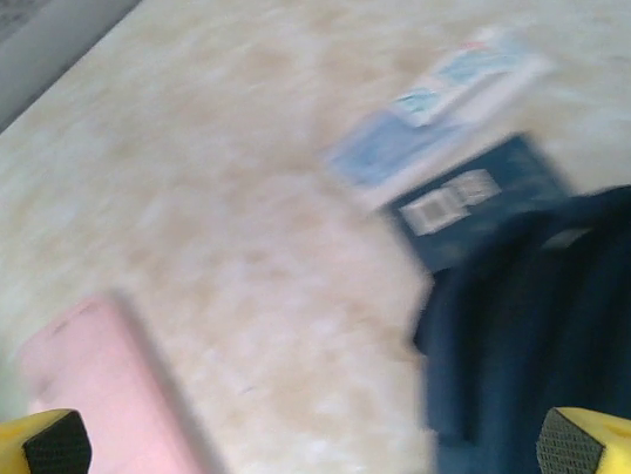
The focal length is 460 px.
Of point <296, 414> and point <87, 151>, the one nearer the lens is point <296, 414>.
The distance from the camera to point <96, 291> comes out to 41.4 centimeters.
The camera sees point <266, 162> at a depth of 43.5 centimeters.
Looking through the camera, point <165, 31> is about 54.9 centimeters away.
A straight line from point <165, 31> to point <266, 162> would be 24.4 centimeters long.
Going straight from point <96, 291> to point <599, 424> covers 41.7 centimeters.
In the comparison between point <599, 424> and point <592, 174>, the closer to the camera is point <599, 424>.
Point <296, 414> and point <87, 151> sit about 35.7 centimeters from each other.
